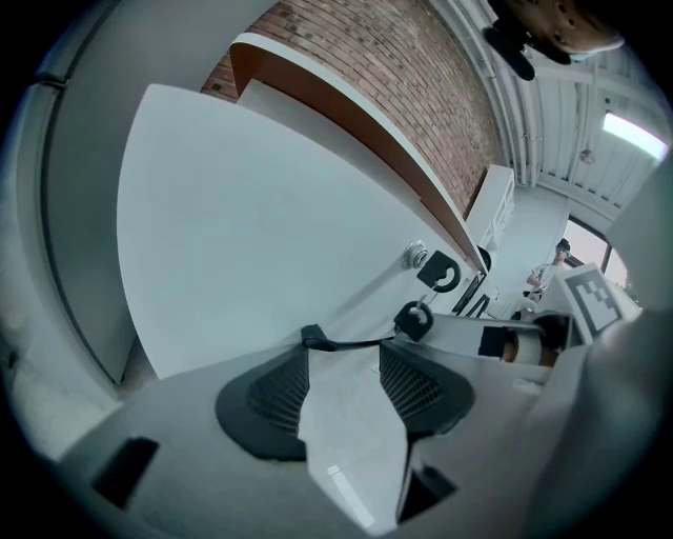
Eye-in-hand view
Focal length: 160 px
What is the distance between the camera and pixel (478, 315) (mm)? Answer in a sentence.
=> Pixel (478, 315) lies at roughly 922 mm from the camera.
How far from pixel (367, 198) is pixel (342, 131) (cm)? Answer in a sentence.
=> The segment joining pixel (342, 131) and pixel (367, 198) has a length of 9.7 cm.
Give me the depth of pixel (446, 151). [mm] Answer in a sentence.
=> In this image, the depth of pixel (446, 151) is roughly 895 mm.
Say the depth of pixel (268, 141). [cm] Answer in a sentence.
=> From the viewpoint of this photo, pixel (268, 141) is 13.4 cm away.
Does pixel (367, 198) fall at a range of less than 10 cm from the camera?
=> no
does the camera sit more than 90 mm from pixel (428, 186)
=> yes
